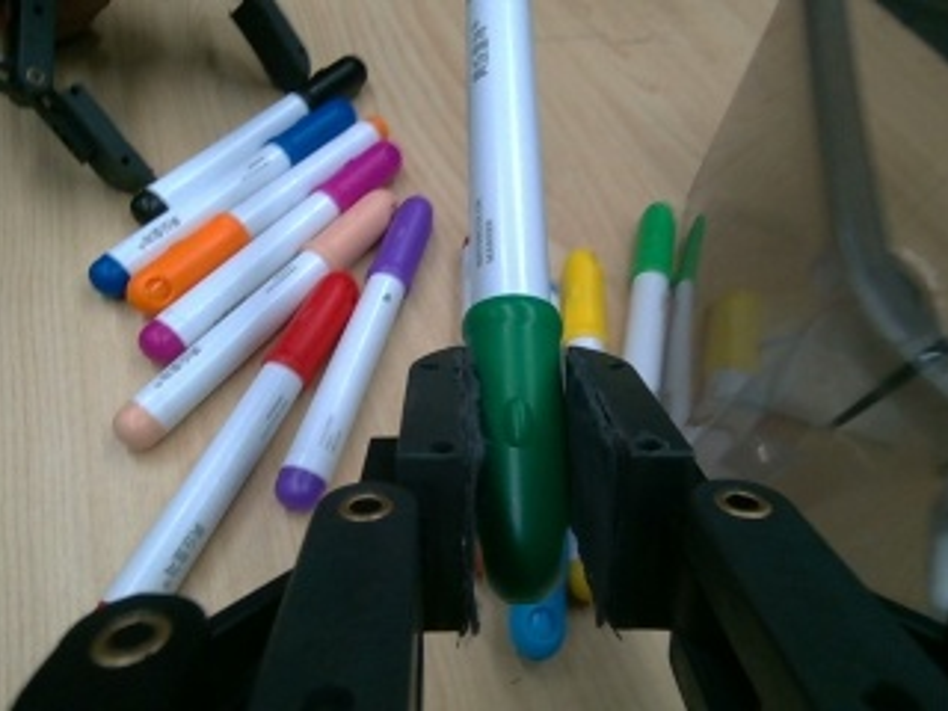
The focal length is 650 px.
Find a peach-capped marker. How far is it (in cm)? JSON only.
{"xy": [205, 362], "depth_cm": 20.3}
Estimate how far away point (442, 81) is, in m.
0.332
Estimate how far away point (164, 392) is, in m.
0.196
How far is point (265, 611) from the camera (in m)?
0.065
